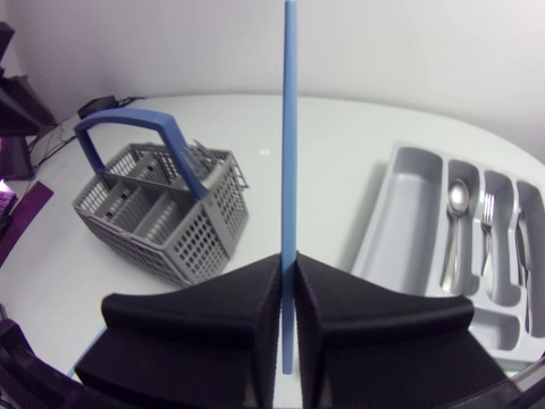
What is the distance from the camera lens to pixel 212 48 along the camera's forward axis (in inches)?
25.94

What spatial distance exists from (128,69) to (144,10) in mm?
298

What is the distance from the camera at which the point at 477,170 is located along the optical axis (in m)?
0.30

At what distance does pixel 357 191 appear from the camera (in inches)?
15.36

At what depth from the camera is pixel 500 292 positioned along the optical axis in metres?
0.22

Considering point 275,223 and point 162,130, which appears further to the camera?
point 275,223

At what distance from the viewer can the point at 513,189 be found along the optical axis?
261 millimetres

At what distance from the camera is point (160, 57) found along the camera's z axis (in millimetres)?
749

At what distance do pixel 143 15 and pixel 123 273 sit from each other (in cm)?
83.2

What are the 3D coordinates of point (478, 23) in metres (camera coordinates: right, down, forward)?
(0.445, -0.395, 0.318)

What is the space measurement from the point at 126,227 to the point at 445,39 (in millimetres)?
715

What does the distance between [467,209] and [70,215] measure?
0.79m

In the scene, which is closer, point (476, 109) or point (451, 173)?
point (451, 173)

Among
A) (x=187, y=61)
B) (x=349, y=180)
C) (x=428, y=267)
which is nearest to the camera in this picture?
(x=428, y=267)

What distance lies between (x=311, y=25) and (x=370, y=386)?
67.0 centimetres

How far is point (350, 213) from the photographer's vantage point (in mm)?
364

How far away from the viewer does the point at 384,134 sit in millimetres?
484

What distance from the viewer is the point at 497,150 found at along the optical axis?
0.40 metres

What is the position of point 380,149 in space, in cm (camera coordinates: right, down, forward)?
(20.6, -10.4, 45.4)

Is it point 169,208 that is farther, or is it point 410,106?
point 410,106

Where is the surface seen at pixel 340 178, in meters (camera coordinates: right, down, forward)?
(0.112, -0.042, 0.416)

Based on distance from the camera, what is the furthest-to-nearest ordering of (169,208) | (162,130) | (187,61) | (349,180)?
(187,61)
(349,180)
(169,208)
(162,130)

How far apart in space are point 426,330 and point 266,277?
1.85 inches
